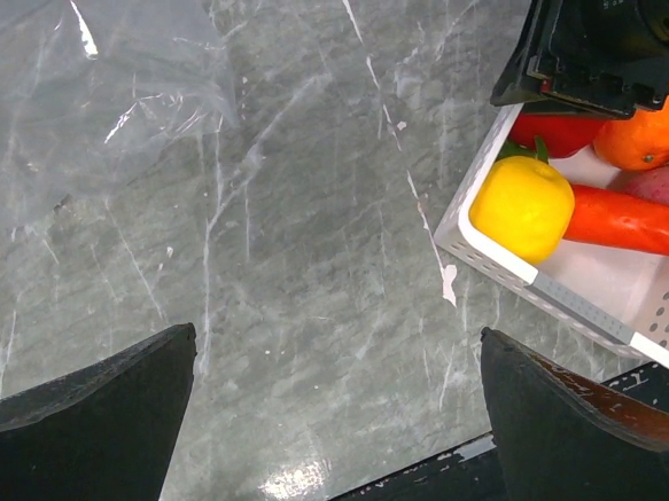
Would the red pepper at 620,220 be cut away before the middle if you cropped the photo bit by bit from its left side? no
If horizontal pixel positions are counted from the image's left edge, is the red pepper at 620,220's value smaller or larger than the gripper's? larger
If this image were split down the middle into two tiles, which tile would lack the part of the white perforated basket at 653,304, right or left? left
